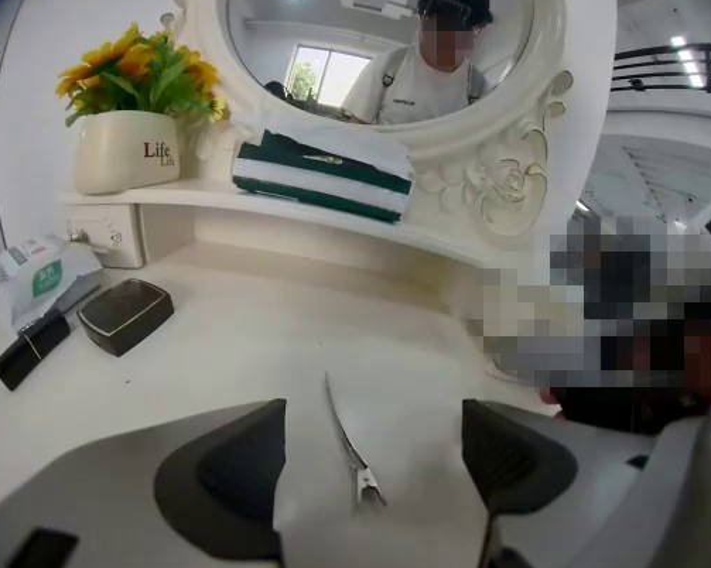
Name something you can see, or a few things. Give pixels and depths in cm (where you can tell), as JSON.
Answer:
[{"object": "black lipstick tube", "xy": [31, 351]}, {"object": "flower pot", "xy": [126, 151]}, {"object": "round mirror", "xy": [392, 24]}, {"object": "folded green-and-white cloth", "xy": [325, 174], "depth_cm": 17.0}, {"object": "slim silver hair clip", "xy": [359, 475], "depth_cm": 8.2}, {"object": "tissue pack", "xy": [40, 279]}]

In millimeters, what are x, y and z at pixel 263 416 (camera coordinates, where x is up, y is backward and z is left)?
(-46, -65, 33)

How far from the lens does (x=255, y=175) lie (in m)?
0.17

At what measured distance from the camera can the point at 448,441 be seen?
10.6 centimetres

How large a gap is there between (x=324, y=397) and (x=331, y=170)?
0.565 feet

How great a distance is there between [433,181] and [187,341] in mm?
318

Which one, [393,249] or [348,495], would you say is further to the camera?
[393,249]

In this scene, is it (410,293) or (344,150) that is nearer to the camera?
(344,150)

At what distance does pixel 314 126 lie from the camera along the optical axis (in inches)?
6.10

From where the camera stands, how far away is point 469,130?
218 millimetres

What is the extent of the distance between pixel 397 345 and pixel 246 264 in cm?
20.2

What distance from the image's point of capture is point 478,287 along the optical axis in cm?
22.9

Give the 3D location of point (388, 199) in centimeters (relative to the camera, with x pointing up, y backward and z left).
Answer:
(7.4, -18.0, -2.8)

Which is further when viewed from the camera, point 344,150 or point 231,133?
point 231,133

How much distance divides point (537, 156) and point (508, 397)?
340mm

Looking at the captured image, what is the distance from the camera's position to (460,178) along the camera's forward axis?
0.26m

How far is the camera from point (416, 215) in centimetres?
28.5

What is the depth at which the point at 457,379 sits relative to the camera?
157mm
